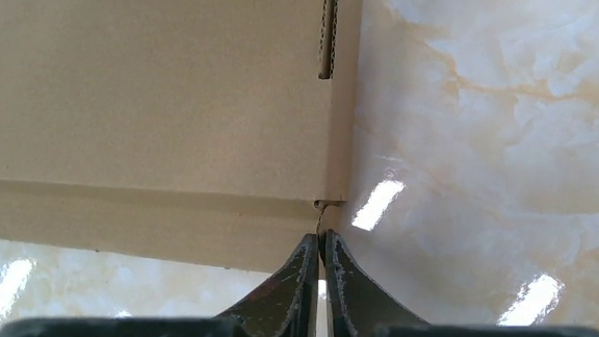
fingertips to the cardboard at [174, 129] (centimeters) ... 7.1
